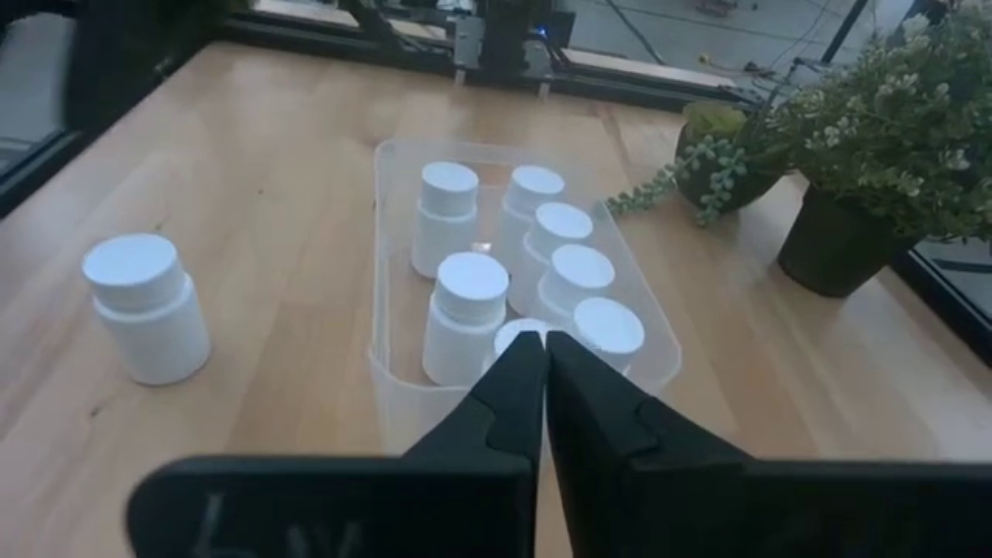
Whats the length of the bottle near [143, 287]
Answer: about 7.7 centimeters
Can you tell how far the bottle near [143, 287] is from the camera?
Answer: about 21.6 centimeters
